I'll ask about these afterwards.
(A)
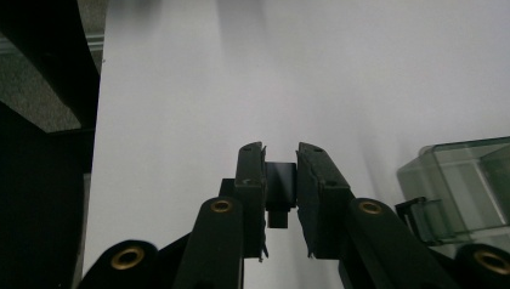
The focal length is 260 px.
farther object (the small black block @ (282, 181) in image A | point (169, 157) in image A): Point (169, 157) in image A.
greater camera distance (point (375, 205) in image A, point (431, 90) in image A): Point (431, 90) in image A.
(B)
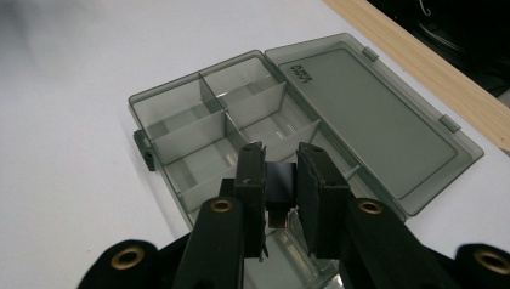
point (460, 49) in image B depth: 123.6 centimeters.
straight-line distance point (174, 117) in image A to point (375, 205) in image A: 16.5 centimeters.
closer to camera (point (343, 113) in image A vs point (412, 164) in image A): Point (412, 164) in image A.
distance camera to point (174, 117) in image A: 19.9 centimeters.
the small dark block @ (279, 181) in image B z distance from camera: 8.9 centimeters.
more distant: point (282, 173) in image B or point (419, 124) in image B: Point (419, 124) in image B.
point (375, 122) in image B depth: 27.0 centimeters.
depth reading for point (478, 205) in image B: 23.5 centimeters.
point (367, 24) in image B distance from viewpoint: 37.2 centimeters.
